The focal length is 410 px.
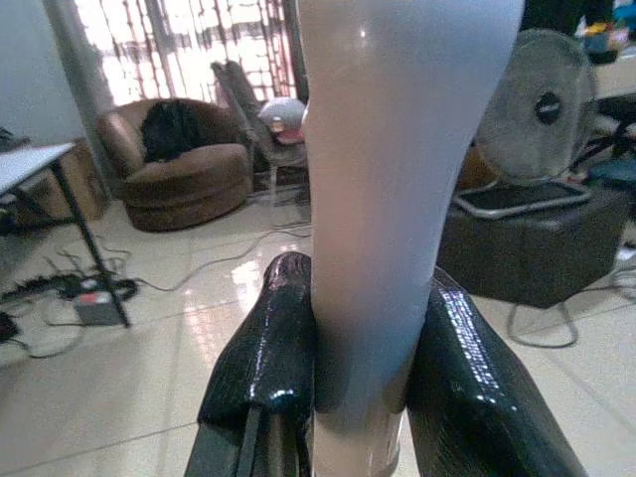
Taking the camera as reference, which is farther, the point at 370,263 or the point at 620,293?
the point at 620,293

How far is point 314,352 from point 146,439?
3.680ft

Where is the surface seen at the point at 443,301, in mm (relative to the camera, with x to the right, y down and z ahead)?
(22, 11, 73)

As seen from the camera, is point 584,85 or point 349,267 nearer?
point 349,267

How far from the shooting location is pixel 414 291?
6.3cm

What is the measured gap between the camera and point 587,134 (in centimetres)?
113.7

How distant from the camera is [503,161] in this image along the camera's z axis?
44.57 inches

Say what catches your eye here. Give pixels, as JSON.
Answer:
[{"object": "pale broom handle", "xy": [382, 149]}]

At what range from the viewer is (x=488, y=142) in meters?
1.111

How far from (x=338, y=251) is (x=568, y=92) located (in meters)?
1.305

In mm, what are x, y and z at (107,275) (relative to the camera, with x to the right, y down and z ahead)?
(-698, 122, 1312)

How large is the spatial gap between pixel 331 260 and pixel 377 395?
2.9 centimetres

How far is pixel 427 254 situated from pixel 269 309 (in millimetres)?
27

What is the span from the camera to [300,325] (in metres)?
0.066

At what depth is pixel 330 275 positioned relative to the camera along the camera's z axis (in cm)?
6.3

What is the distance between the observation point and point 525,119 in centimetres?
109.5

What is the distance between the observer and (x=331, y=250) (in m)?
0.061
